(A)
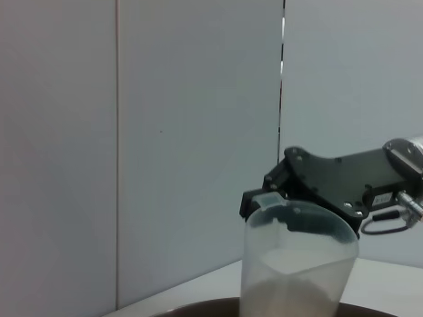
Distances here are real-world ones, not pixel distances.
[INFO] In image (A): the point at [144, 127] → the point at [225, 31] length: 225 millimetres
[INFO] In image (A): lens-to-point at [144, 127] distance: 659 millimetres
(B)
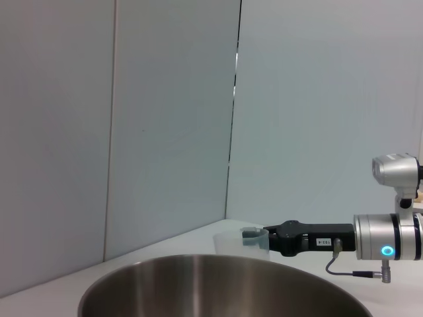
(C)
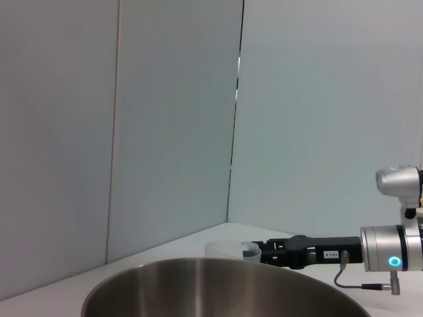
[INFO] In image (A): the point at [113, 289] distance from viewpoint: 628 millimetres
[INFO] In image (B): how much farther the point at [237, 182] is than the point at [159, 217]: 228 millimetres
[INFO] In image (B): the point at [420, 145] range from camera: 779 millimetres
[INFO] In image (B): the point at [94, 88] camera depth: 574 millimetres
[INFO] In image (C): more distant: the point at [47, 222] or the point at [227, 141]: The point at [227, 141]
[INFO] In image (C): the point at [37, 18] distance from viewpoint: 485 millimetres
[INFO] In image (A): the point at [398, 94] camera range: 859 millimetres
